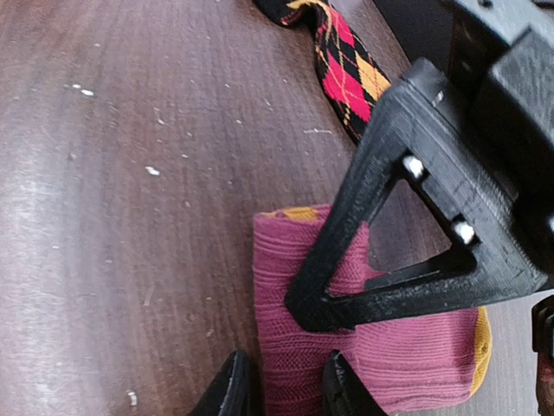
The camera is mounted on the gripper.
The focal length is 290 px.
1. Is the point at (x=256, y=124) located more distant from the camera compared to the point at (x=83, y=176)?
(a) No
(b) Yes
(b) Yes
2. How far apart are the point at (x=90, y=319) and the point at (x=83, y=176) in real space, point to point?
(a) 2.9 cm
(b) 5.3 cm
(b) 5.3 cm
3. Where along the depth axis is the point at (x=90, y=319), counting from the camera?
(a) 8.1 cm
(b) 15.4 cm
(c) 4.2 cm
(a) 8.1 cm
